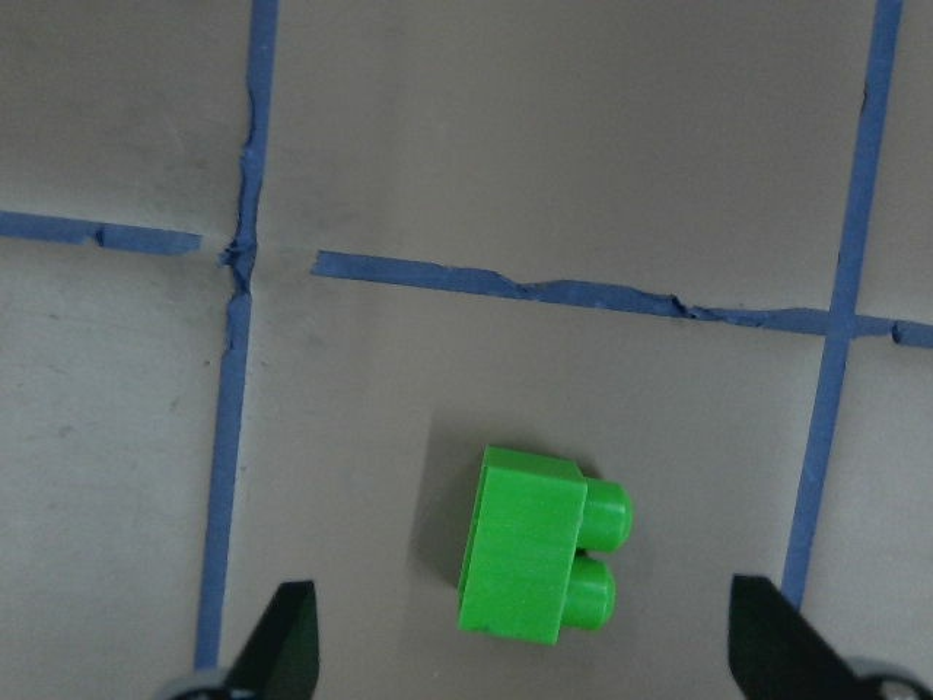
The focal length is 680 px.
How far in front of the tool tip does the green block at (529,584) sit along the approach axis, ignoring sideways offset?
8.5 centimeters.
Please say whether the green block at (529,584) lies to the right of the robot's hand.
Yes.
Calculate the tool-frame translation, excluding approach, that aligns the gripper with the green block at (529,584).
Right by 1.0 centimeters and down by 3.8 centimeters.
